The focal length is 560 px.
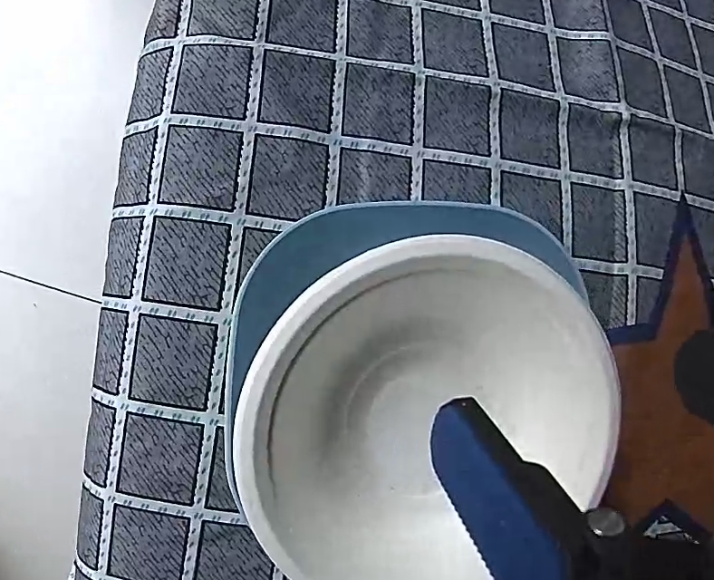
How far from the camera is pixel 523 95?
0.261 meters

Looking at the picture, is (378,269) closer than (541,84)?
Yes

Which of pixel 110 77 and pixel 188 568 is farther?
pixel 110 77

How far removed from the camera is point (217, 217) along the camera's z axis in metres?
0.234

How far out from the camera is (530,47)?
267 mm

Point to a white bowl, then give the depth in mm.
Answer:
[401,425], 227 mm

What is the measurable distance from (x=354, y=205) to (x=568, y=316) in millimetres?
100

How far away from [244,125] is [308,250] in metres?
0.064

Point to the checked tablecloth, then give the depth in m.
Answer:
(438, 62), 0.255 m

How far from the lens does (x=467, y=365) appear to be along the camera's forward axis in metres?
0.224

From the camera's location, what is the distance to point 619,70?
272 mm

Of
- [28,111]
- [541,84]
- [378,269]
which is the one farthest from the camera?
[28,111]

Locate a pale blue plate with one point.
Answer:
[392, 230]

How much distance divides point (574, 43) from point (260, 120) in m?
0.181

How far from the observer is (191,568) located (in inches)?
8.74

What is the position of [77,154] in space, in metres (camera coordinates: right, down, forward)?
(-0.443, -0.218, 0.793)

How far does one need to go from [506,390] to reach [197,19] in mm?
220

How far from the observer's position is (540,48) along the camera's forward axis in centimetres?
26.8

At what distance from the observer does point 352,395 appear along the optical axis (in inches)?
8.57

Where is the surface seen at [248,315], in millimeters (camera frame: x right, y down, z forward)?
(-43, 11, 222)
